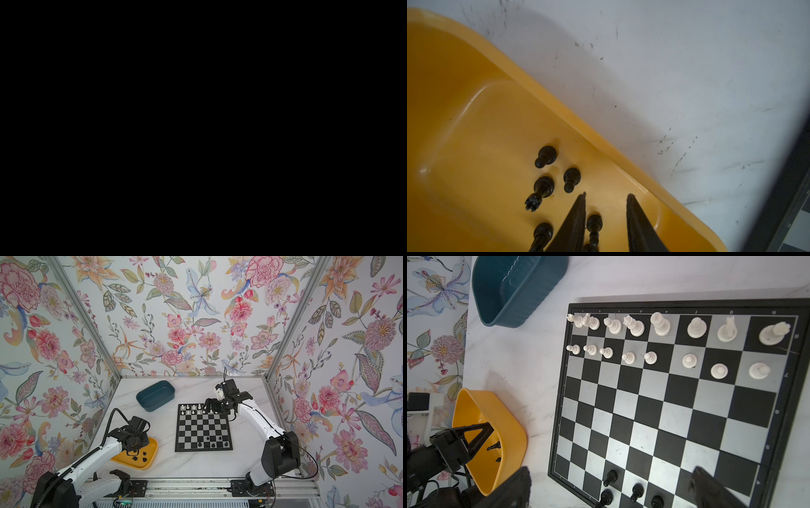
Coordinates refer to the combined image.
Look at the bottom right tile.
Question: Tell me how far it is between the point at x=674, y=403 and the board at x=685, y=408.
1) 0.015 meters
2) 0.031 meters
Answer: 1

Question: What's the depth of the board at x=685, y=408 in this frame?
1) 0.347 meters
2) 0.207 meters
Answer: 2

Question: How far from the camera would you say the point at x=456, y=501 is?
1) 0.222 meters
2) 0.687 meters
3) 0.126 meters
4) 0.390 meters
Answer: 4

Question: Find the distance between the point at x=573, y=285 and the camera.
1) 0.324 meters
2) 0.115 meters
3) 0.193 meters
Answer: 1

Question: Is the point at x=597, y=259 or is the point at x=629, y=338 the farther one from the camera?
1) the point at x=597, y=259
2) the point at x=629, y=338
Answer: 1

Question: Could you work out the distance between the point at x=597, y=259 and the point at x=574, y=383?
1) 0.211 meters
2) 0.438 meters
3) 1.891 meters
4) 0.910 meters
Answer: 1

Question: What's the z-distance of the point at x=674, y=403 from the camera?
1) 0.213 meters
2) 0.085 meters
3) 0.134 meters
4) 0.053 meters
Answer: 1

